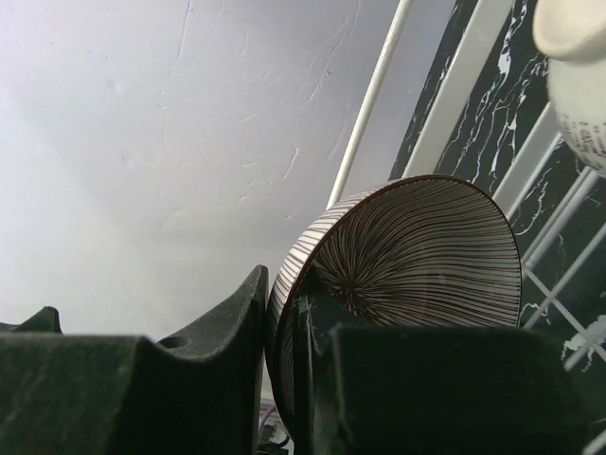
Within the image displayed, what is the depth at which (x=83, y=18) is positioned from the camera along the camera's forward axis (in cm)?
48.2

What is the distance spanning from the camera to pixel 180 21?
0.482m

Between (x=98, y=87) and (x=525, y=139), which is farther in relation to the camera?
(x=98, y=87)

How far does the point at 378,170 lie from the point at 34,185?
56.0 cm

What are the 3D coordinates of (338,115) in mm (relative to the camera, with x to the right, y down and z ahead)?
(51, -168, 541)

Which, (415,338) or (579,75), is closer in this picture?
(415,338)

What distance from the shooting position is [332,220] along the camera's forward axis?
0.404 ft

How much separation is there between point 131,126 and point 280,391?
0.542 m

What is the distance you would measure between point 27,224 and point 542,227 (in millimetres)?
756

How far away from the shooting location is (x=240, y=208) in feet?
2.048

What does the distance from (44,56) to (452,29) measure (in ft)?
1.769

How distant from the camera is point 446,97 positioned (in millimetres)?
173

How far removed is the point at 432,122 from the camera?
0.585ft

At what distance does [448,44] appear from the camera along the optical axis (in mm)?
443

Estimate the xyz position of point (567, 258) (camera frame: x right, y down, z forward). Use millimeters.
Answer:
(152, 16, 213)

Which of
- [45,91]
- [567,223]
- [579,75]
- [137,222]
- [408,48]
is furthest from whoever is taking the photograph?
[137,222]

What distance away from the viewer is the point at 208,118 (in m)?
0.547
